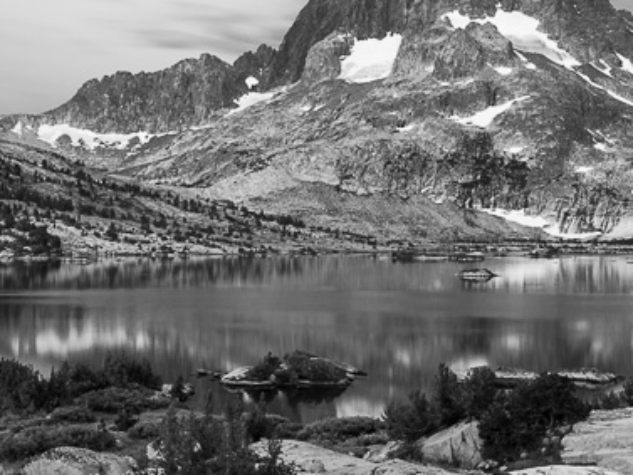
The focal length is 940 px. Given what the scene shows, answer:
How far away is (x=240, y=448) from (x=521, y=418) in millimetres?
10452

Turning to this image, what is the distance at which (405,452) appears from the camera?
28494mm

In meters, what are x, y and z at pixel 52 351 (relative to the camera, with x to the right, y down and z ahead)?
(-19.15, 8.30, 67.71)

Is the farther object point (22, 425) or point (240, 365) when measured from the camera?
point (240, 365)

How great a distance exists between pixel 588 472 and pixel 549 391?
5.94m

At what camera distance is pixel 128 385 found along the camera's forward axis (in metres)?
50.4

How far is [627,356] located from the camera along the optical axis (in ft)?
233

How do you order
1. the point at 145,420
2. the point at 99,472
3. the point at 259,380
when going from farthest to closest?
1. the point at 259,380
2. the point at 145,420
3. the point at 99,472

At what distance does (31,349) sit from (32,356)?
2887mm

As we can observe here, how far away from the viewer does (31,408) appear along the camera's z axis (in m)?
43.9

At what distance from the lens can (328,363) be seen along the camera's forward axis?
204 feet

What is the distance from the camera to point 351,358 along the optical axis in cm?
6918

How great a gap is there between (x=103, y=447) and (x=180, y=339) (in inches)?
1659

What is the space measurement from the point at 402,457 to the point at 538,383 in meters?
4.68

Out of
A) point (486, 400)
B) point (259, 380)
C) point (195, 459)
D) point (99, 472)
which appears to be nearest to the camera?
point (195, 459)

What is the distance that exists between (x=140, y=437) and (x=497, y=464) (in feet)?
48.8

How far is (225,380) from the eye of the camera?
59.2 m

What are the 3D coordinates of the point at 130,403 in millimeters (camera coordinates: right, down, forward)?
(-8694, 7752, 43640)

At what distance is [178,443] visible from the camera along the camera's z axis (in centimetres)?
2047

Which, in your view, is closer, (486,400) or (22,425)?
(486,400)

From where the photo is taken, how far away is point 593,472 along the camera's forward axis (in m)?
22.4

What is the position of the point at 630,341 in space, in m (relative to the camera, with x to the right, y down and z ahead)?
(25.82, 8.56, 78.19)
